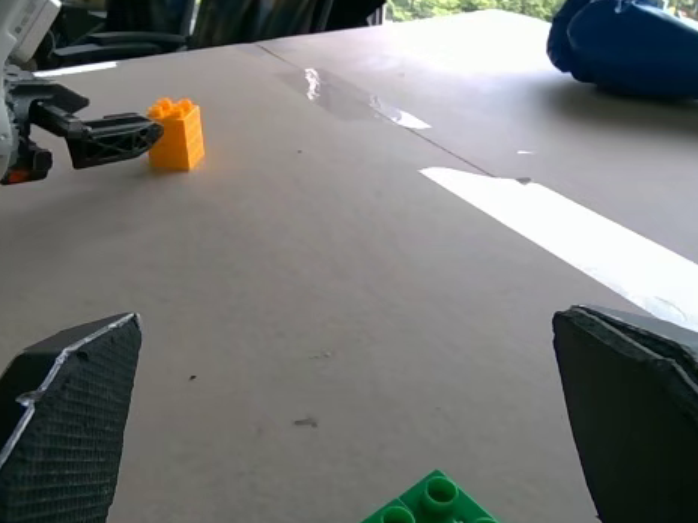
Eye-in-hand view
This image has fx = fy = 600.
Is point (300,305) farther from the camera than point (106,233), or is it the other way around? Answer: point (106,233)
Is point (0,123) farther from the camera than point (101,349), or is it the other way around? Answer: point (0,123)
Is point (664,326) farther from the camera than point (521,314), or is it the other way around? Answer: point (521,314)
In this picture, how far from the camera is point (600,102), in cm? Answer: 55.1 centimeters
